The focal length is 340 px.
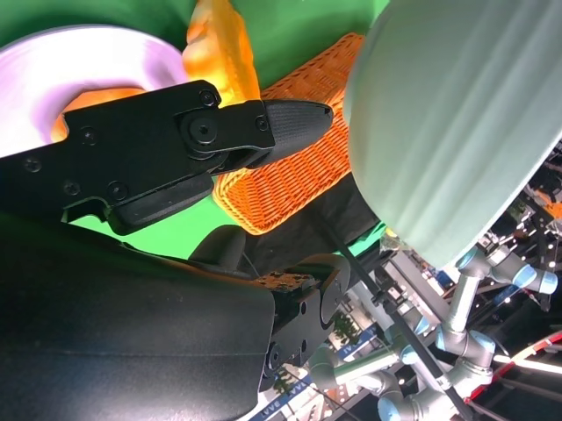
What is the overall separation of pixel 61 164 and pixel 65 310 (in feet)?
0.100

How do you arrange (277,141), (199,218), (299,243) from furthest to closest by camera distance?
(299,243) → (199,218) → (277,141)

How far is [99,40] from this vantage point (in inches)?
9.29

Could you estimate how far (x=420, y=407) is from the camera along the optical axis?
4.771ft

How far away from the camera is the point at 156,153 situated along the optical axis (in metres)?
0.076

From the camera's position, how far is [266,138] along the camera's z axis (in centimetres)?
9.2

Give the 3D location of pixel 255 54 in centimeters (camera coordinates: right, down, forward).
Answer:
(-3.0, -15.7, 34.3)

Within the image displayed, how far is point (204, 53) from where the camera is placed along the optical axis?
0.241 metres

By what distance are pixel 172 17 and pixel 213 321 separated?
274 mm

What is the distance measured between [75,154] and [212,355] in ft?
0.156

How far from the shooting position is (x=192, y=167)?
81 millimetres

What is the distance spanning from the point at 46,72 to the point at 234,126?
0.760ft

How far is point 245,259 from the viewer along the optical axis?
95.6 cm

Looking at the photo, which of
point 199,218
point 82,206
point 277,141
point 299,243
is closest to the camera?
point 82,206

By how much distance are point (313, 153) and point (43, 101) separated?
1.133 ft

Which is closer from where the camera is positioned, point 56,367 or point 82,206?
point 56,367

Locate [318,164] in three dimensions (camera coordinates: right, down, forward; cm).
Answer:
(4.9, -6.8, 51.4)

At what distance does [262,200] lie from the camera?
0.505m

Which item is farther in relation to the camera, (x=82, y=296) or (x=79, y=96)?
(x=79, y=96)

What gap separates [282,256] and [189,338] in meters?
0.894

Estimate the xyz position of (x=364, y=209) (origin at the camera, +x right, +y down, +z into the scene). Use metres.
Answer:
(0.222, -0.002, 0.955)

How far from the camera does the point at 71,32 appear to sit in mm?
219

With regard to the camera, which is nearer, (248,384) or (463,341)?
(248,384)
